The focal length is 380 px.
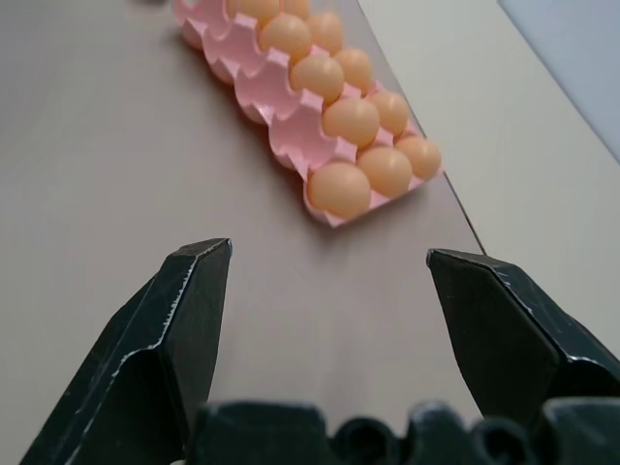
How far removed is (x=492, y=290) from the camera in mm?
72

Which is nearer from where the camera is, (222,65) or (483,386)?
(483,386)

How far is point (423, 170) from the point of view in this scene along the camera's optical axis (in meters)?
0.289

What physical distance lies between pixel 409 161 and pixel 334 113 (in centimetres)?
6.7

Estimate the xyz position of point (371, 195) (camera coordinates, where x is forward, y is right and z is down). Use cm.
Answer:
(24.6, 4.2, -2.3)

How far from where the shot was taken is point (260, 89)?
275mm

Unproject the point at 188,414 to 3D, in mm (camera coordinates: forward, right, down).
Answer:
(65, -20, 31)

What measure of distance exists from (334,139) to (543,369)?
22.4 centimetres

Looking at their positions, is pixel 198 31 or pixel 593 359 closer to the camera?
pixel 593 359

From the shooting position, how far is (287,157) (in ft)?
0.823

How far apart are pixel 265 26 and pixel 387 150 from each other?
14.2cm

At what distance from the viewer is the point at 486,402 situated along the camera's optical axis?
0.077 m

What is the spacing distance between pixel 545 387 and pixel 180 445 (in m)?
0.062

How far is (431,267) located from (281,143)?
0.585 feet

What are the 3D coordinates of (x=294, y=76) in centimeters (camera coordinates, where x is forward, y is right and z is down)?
(28.8, -0.9, -11.8)

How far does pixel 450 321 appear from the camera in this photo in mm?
93

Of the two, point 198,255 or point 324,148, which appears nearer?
point 198,255

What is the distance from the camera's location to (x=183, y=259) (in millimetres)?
73

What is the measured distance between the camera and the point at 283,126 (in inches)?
10.17

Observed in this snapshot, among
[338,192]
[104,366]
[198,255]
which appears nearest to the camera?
[104,366]

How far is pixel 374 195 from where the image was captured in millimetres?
260

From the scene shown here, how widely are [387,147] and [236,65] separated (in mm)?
122

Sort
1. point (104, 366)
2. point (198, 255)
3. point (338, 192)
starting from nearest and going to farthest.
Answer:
point (104, 366), point (198, 255), point (338, 192)
